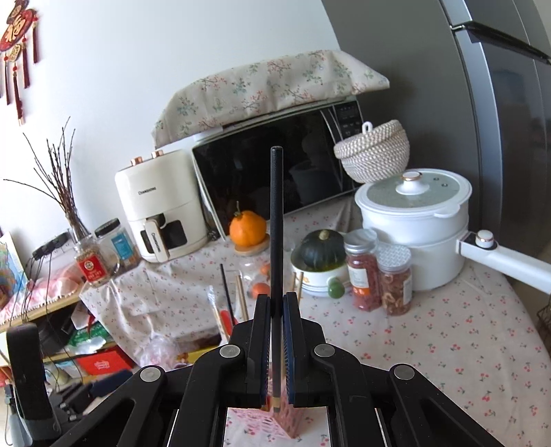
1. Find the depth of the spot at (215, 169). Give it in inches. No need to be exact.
23in
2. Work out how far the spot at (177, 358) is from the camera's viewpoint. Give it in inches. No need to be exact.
27in
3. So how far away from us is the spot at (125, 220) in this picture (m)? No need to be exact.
0.74m
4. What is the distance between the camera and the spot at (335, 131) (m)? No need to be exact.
0.60m
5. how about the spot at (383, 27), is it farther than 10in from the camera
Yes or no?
Yes
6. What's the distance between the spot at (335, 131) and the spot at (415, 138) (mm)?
283mm
